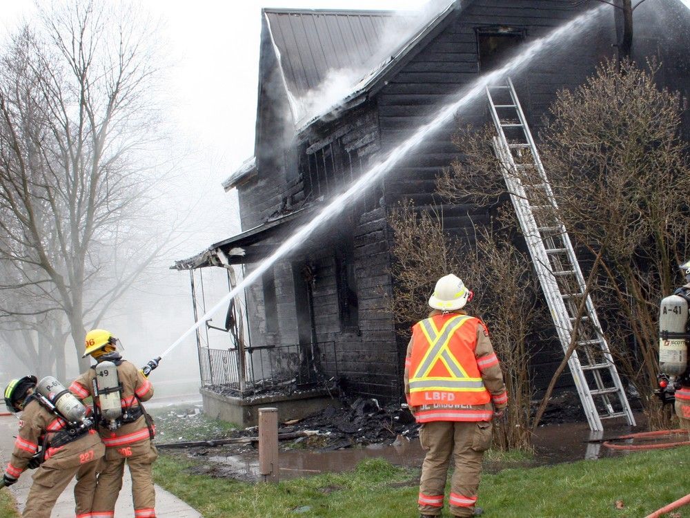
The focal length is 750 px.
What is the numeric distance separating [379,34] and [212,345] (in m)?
43.0

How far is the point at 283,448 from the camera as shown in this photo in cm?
1012

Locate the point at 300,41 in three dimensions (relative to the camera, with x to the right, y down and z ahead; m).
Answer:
(-0.91, -4.45, 15.34)

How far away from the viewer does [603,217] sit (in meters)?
7.85

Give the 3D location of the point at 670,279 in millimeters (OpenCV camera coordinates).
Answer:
(3608, 226, 8297)

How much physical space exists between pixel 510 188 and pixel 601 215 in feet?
7.64

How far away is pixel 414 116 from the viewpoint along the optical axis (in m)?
11.7

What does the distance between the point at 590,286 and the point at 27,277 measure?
65.2ft

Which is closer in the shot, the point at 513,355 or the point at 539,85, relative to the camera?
the point at 513,355

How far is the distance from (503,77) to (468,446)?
861 cm

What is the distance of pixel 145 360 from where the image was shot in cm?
5628

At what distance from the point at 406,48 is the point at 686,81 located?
5318mm

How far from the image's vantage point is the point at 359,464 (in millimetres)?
8047

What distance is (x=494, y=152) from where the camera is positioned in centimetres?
1152

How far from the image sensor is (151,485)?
19.5 feet

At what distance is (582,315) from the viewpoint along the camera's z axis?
27.9 ft

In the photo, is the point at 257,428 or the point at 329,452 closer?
the point at 329,452

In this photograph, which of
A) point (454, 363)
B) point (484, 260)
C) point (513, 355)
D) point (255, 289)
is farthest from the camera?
point (255, 289)

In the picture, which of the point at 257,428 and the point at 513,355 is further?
the point at 257,428

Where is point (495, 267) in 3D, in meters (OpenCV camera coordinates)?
(1.58, 0.09, 7.86)

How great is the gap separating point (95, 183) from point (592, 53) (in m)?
14.6

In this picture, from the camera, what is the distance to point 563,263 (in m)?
10.9

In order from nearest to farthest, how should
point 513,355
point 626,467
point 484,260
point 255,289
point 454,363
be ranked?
point 454,363 < point 626,467 < point 513,355 < point 484,260 < point 255,289
